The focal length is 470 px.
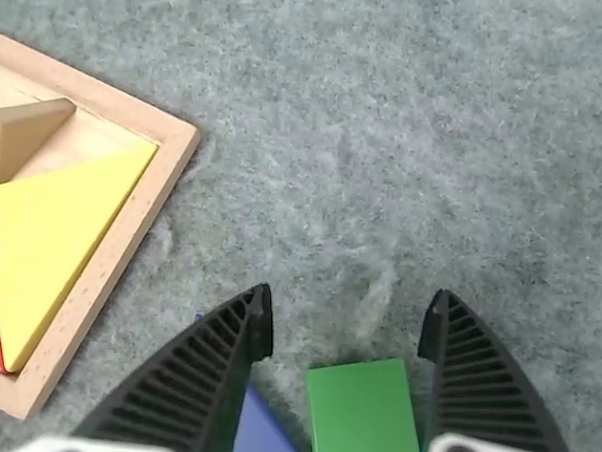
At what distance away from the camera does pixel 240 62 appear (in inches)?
8.42

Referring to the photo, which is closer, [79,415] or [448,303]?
[448,303]

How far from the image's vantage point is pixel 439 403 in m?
0.09

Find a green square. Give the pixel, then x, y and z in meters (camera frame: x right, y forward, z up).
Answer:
(365, 418), at (0.023, 0.172, -0.069)

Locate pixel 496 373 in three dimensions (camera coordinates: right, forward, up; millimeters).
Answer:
(40, 99, -30)

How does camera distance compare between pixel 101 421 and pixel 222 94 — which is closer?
pixel 101 421

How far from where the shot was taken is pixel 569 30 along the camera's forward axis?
218mm

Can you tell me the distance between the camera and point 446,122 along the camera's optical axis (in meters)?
0.21

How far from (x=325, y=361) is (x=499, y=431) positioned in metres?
0.10

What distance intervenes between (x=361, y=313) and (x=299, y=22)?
134mm

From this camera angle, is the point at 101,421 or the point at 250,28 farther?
the point at 250,28

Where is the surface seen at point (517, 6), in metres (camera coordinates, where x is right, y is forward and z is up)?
(0.100, 0.221, 0.101)

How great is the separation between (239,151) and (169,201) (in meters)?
0.04

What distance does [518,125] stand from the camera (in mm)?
207

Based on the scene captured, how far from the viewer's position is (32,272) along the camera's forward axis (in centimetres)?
18.5

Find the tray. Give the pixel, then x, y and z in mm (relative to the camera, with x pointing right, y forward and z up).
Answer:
[120, 250], at (-72, 188, -10)

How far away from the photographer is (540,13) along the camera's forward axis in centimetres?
22.0

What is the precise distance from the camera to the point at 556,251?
0.639 ft

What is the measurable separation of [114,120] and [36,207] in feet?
0.16
